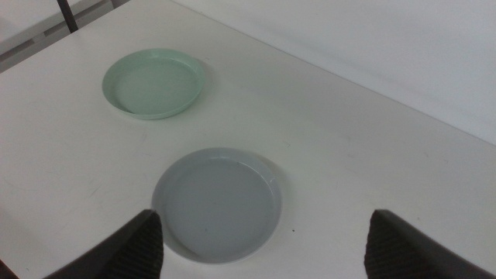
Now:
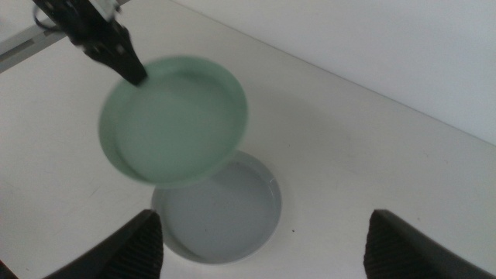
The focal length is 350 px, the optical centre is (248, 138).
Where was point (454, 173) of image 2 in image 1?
[454, 173]
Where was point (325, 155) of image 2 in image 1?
[325, 155]
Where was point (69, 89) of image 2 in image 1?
[69, 89]
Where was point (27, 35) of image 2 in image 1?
[27, 35]
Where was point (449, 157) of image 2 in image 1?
[449, 157]
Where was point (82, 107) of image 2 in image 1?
[82, 107]
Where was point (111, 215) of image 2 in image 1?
[111, 214]
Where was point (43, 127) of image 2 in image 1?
[43, 127]
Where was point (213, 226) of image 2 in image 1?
[213, 226]
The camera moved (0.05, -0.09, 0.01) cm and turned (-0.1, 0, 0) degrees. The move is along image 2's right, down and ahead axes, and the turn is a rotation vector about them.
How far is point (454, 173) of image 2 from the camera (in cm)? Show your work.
Same point in image 1: (454, 173)
Lens distortion: small
Without the rotation = (454, 173) rotated by (0.1, 0, 0) degrees = (454, 172)
Parallax in y = 172 − 173 = -1 px, too small to triangulate
Depth by eye ≈ 55.8 cm
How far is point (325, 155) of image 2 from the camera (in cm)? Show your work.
Same point in image 1: (325, 155)
Lens distortion: small
Without the rotation = (325, 155) rotated by (0.1, 0, 0) degrees = (325, 154)
Parallax in y = 154 − 155 = -1 px, too small to triangulate
Depth by eye ≈ 57.8 cm
